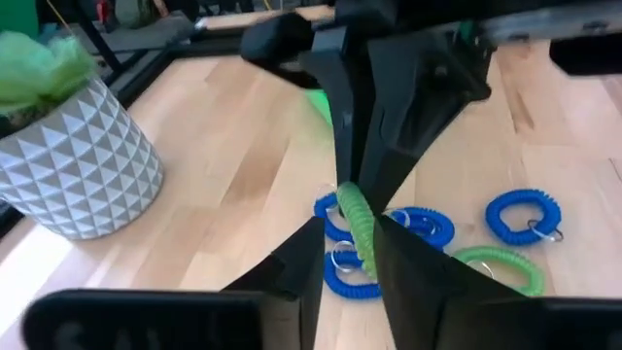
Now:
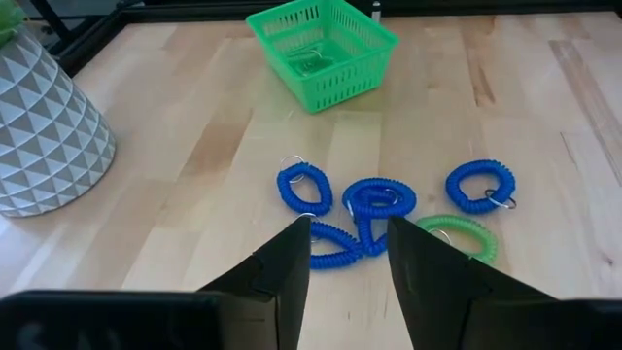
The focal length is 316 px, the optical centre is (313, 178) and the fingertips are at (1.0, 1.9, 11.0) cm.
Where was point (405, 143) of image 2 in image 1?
[442, 171]
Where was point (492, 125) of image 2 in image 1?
[532, 153]
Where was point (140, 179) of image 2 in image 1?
[185, 205]
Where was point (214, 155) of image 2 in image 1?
[253, 182]
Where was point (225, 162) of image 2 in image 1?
[264, 190]
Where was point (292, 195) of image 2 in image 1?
[328, 224]
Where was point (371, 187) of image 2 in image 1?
[408, 216]
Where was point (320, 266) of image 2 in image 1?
[357, 296]
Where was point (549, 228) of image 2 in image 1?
[603, 263]
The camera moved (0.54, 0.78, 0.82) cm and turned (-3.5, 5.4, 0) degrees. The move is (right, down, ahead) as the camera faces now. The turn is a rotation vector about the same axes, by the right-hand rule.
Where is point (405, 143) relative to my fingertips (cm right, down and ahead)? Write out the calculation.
Match in image 1: (442, 171)
Lens distortion: small
Without the rotation = (442, 171) rotated by (3.5, -5.4, 0) degrees = (409, 152)
Parallax in y = 152 - 143 = 9 px, too small to triangulate
Estimated depth ~ 29.7 cm
Right of the camera = (x - centre x) * depth / focal length = (405 - 313) * 29.7 / 316 = 8.6 cm
Down from the camera = (y - centre y) * depth / focal length = (143 - 178) * 29.7 / 316 = -3.3 cm
Offset = (right, down, depth) - fingertips = (8.6, -3.3, 29.7) - (1.0, 1.9, 11.0) = (7.6, -5.2, 18.7) cm
Is that point where the fingertips would close? no
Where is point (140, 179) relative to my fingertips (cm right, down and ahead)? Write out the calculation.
Match in image 1: (185, 205)
Lens distortion: small
Without the rotation = (185, 205) rotated by (3.5, -5.4, 0) degrees = (149, 186)
Parallax in x = 149 - 140 = 9 px, too small to triangulate
Estimated depth ~ 30.5 cm
Right of the camera ~ -16.9 cm
Down from the camera ~ 0.1 cm
Offset = (right, down, depth) - fingertips = (-16.9, 0.1, 30.5) - (1.0, 1.9, 11.0) = (-17.9, -1.8, 19.5) cm
Is that point where the fingertips would close? no
